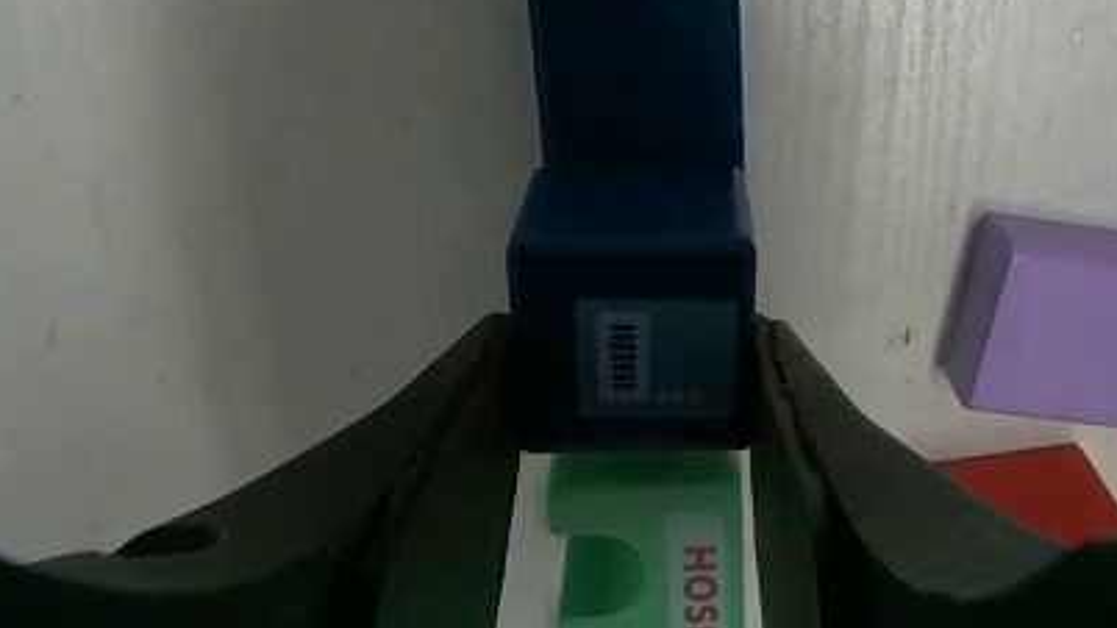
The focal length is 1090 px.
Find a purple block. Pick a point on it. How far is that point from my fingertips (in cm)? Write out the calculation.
Where the fingertips would meet: at (638, 343), depth ≈ 14.9 cm
Purple block: at (1065, 318), depth ≈ 17.2 cm
Ahead = object depth - fingertip depth = 17.2 - 14.9 = 2.3 cm
Right of the fingertips ≈ 6.7 cm
Down from the fingertips ≈ -0.1 cm
Distance = √(ahead² + right² + down²) = √(2.3² + 6.7² + (-0.1)²) = 7.1 cm
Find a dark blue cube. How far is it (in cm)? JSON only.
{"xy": [634, 345], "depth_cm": 13.2}
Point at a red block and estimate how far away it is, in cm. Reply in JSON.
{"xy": [1037, 490], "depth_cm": 18.7}
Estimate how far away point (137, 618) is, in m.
0.045
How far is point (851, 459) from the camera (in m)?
0.094
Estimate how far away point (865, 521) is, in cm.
8.0
